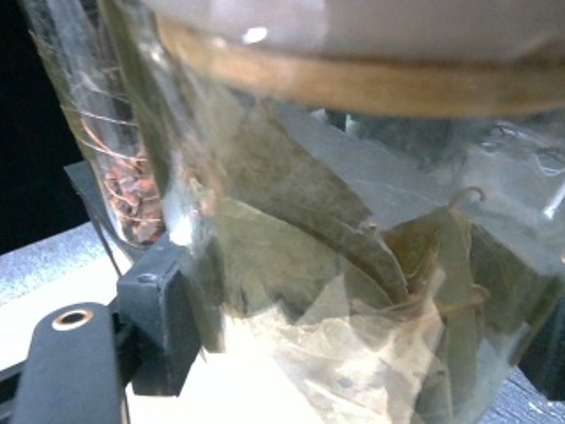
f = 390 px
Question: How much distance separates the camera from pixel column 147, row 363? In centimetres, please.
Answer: 7.7 centimetres

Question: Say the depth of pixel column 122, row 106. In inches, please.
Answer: 6.9 inches

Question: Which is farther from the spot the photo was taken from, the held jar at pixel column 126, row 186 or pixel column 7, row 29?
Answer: Pixel column 7, row 29

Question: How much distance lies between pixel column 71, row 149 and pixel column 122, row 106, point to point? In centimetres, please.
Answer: 106.9 centimetres

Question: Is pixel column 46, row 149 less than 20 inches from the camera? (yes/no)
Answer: No

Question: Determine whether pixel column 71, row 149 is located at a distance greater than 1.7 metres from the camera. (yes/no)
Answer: No

